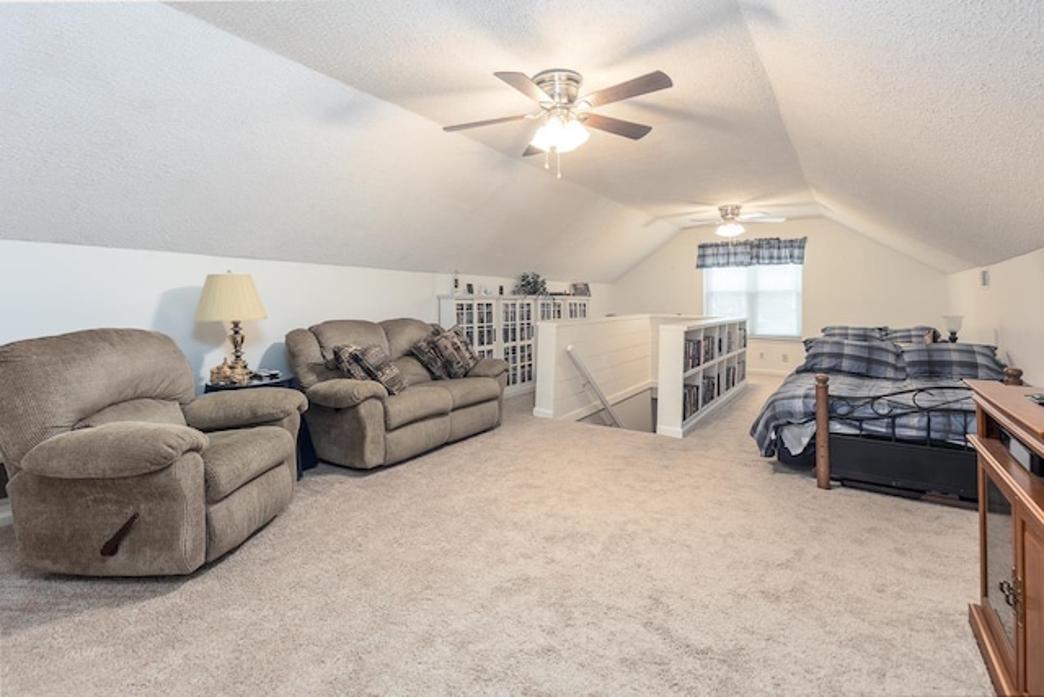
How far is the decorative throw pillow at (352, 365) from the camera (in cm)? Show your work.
Opposite edges: (346, 344), (356, 379)
Real size ≈ 25.1 cm
Apparent size = sqrt((356 - 346)^2 + (379 - 344)^2) = 36 px
Focal length ≈ 540 px
Depth = focal length * real size / apparent size = 540 * 25.1 / 36 = 376.5 cm
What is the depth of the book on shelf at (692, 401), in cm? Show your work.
Opposite edges: (688, 383), (688, 419)
Real size ≈ 31.5 cm
Apparent size = 419 - 383 = 36 px
Depth = focal length * real size / apparent size = 540 * 31.5 / 36 = 472.5 cm
